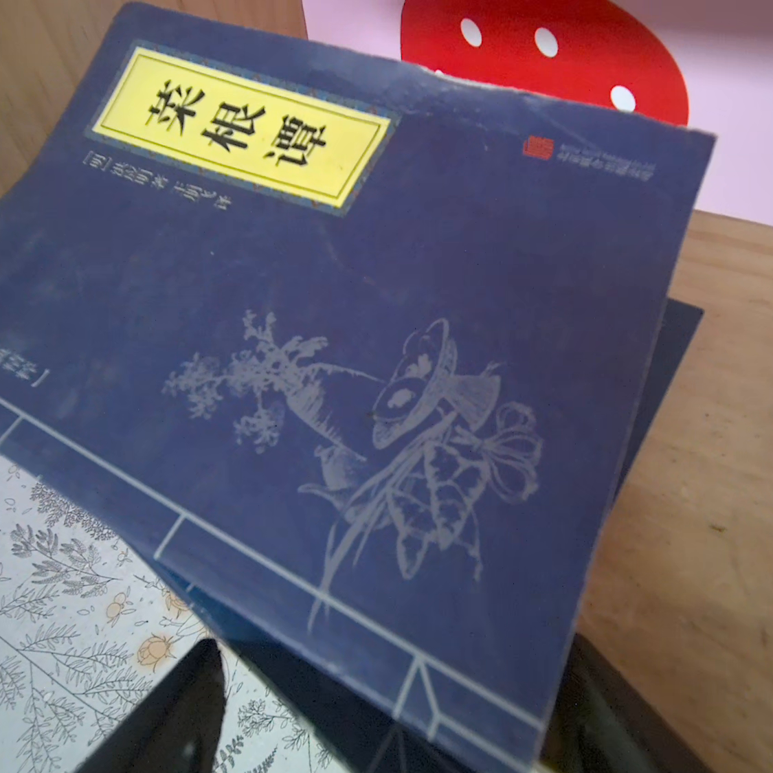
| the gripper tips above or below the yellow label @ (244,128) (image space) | Below |
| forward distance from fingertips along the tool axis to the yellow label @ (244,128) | 0.088 meters |
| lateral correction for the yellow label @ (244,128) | Left |
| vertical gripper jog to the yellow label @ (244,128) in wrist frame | 0.095 meters up |
